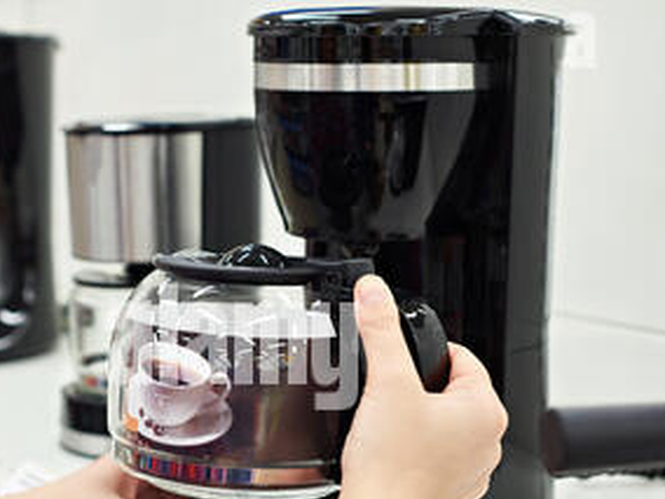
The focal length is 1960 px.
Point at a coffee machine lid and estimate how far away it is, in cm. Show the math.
Location: (158, 125)
Opposite edges: (66, 130), (254, 122)
Size in pixels = sqrt((254 - 66)**2 + (130 - 122)**2) = 188 px
True size ~ 13.0 cm
Distance = focal length * true size / size in pixels = 1960 * 13.0 / 188 = 135.5 cm
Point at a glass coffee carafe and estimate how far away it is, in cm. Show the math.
Location: (244, 373)
Opposite edges: (108, 418), (432, 312)
Size in pixels = sqrt((432 - 108)**2 + (418 - 312)**2) = 341 px
True size ~ 17.7 cm
Distance = focal length * true size / size in pixels = 1960 * 17.7 / 341 = 101.7 cm
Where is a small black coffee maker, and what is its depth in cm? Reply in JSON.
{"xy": [422, 214], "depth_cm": 112.2}
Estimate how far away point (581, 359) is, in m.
1.53
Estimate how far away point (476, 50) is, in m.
1.10
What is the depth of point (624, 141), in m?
1.51
